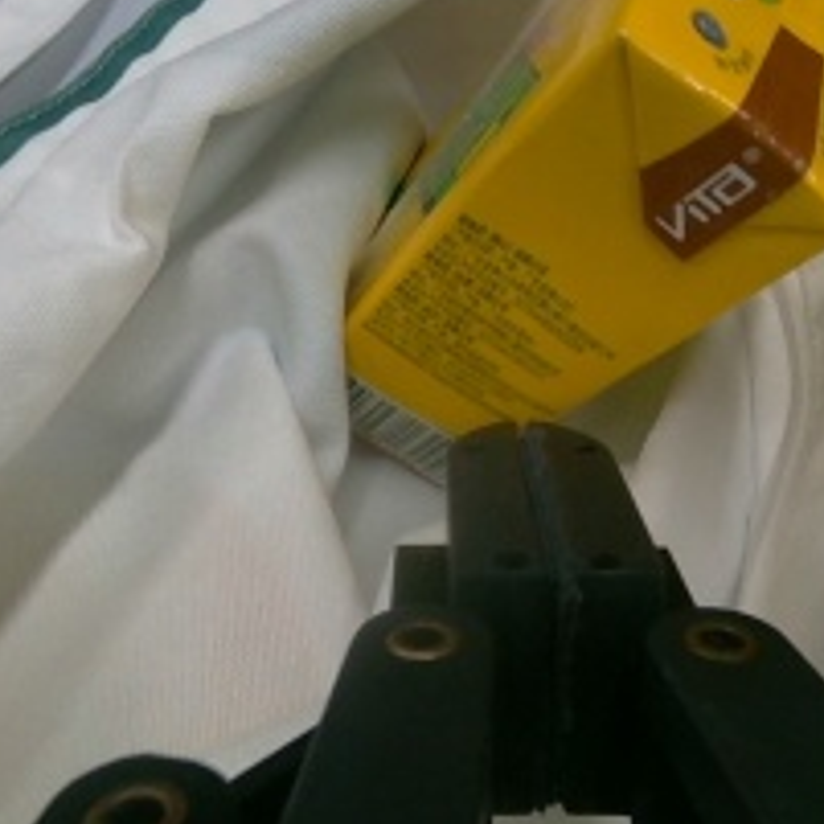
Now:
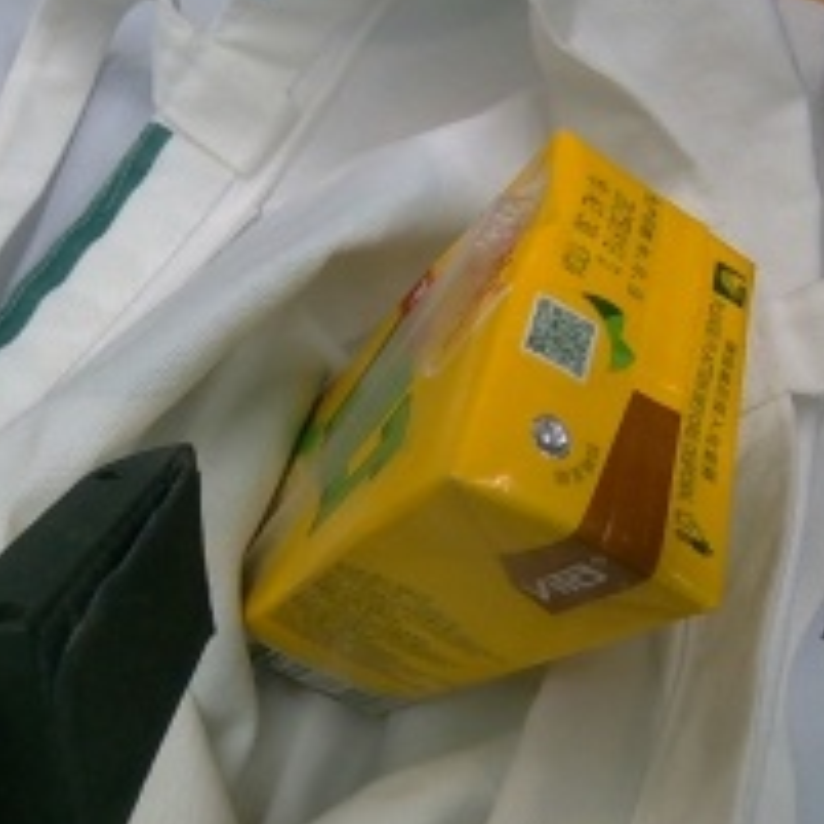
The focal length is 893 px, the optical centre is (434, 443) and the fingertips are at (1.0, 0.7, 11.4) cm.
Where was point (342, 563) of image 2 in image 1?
[465, 217]
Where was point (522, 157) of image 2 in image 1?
out of view
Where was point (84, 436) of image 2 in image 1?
[209, 91]
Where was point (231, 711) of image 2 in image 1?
[327, 426]
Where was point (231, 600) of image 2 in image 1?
[333, 318]
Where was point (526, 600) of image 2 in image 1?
[657, 244]
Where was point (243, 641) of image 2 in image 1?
[341, 362]
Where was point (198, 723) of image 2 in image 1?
[298, 425]
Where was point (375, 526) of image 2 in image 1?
[518, 140]
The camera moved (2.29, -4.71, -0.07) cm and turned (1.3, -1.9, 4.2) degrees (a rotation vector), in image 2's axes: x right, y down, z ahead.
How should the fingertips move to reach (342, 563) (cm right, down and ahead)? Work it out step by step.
Same point in image 1: (465, 217)
Lens distortion: small
Without the rotation = (465, 217) rotated by (-1.3, 1.9, -4.2) degrees = (479, 235)
Parallax in y = 235 - 563 = -328 px
Pixels from centre = 235 - 443 = -208 px
Depth = (focal length × move down - pixels from centre × move ahead) / parallax = (893 × (-4.71) - (-208) × (-0.07)) / (-328) = (-4206.03 - 14.56) / (-328) = -4220.59 / (-328) = 12.9 cm
Right of the camera = (x - centre x) × depth / focal length = (342 - 434) × 12.9 / 893 = -1.3 cm
Down from the camera = (y - centre y) × depth / focal length = (563 - 443) × 12.9 / 893 = 1.7 cm
Offset = (right, down, depth) - fingertips = (-1.3, 1.7, 12.9) - (1.0, 0.7, 11.4) = (-2.3, 1.0, 1.5) cm
Would the fingertips close on that exact spot? maybe
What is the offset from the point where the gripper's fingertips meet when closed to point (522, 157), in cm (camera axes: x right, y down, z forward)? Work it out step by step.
Same point in image 1: out of view, so can't triangulate
Estimated depth ≈ 19.3 cm
Right of the camera = (x - centre x) × depth / focal length = (522 - 434) × 19.3 / 893 = 1.9 cm
Down from the camera = (y - centre y) × depth / focal length = (157 - 443) × 19.3 / 893 = -6.2 cm
Offset = (right, down, depth) - fingertips = (1.9, -6.2, 19.3) - (1.0, 0.7, 11.4) = (0.9, -6.9, 7.9) cm
Would the fingertips close on that exact spot? no
